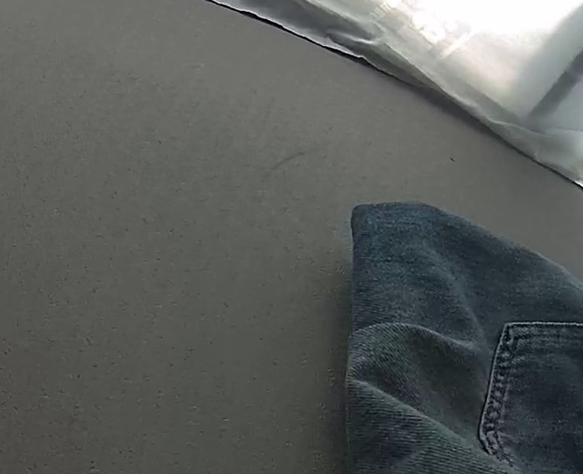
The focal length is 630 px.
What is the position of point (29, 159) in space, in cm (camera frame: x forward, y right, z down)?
(28.9, -12.7, -4.3)

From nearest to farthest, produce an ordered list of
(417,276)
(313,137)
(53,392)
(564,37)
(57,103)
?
(53,392), (417,276), (57,103), (313,137), (564,37)

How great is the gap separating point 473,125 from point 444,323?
10.87 inches

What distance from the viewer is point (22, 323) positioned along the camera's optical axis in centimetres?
23.1

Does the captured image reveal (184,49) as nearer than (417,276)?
No

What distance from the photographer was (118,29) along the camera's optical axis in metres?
0.391

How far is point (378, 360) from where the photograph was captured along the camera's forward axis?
9.15 inches

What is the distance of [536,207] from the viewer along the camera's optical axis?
0.452m

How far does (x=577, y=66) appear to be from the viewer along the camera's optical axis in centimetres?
45.8

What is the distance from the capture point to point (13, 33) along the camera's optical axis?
35.2cm

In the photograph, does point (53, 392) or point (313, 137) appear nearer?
point (53, 392)

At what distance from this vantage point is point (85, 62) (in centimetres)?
35.5

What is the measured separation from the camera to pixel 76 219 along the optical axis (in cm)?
27.5

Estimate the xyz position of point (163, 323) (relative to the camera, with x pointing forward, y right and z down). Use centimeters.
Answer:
(25.6, -5.4, 3.6)

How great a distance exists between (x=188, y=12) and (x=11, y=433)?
337mm

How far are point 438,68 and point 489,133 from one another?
0.068 m

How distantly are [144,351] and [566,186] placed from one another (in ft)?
1.318
